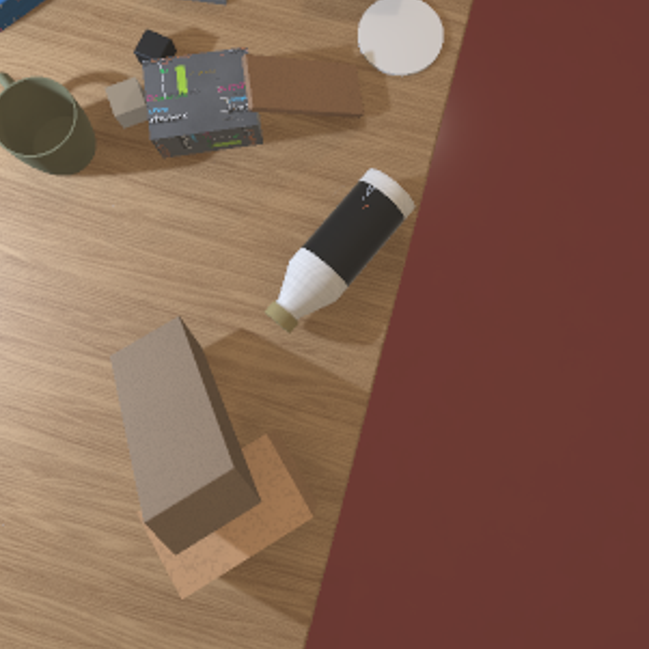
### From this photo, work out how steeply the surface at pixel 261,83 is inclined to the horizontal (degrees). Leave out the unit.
26

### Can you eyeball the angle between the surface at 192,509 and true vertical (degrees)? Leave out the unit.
45

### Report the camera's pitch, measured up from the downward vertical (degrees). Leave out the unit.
6

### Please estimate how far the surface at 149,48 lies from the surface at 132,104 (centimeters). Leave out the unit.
6

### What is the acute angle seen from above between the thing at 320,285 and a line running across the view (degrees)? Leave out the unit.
50

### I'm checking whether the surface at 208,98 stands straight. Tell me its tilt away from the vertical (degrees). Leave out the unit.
90

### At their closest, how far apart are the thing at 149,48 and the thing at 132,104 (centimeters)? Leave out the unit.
2

